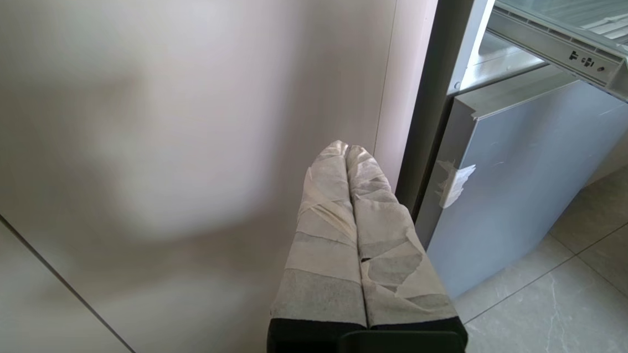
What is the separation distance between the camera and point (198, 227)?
1.620 ft

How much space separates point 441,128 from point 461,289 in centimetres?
66.1

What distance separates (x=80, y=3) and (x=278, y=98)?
203mm

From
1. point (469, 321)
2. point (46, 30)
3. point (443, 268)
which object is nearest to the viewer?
point (46, 30)

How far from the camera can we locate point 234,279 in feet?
2.030

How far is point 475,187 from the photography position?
63.9 cm

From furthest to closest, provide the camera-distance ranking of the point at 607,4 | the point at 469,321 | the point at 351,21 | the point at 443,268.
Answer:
the point at 469,321
the point at 443,268
the point at 607,4
the point at 351,21

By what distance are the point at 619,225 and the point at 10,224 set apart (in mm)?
1707

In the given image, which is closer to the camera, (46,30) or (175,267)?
(46,30)

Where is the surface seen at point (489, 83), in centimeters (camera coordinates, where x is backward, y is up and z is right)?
(-57.3, 14.7, 27.5)

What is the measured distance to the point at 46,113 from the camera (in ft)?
1.034

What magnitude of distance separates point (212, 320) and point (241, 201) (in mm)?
309

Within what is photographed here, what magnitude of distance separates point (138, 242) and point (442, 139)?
0.469 meters

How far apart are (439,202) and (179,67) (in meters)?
0.475

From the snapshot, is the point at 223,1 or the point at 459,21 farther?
the point at 459,21

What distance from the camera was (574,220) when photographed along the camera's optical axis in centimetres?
133.5

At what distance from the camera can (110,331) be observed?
0.559 metres

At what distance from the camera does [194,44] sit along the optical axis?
13.26 inches

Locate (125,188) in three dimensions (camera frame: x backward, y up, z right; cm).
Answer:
(-40.2, -1.3, -20.8)

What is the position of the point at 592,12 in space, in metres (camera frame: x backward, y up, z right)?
(-0.639, 0.287, 0.486)

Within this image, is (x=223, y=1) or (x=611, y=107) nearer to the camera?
(x=223, y=1)

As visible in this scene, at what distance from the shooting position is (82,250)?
42.8 centimetres

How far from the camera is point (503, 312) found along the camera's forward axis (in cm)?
111.8
